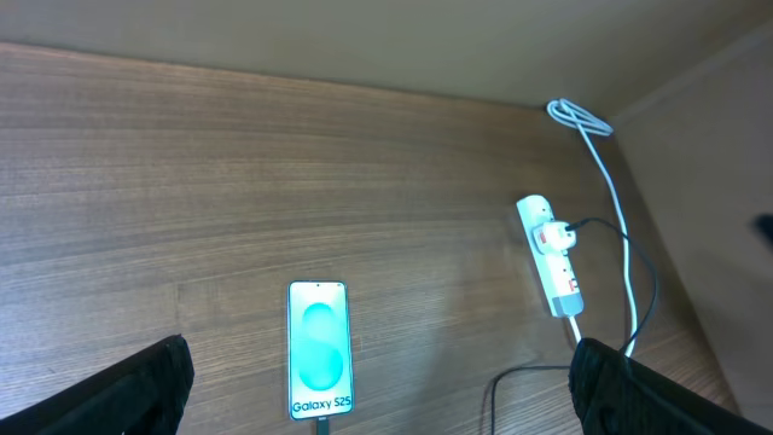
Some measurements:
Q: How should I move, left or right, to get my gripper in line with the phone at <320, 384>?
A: Left.
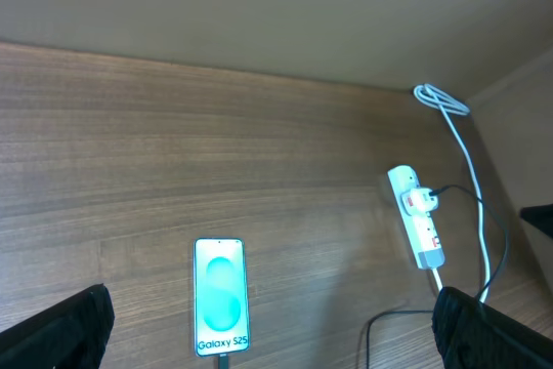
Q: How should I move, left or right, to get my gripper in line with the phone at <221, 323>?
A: Left.
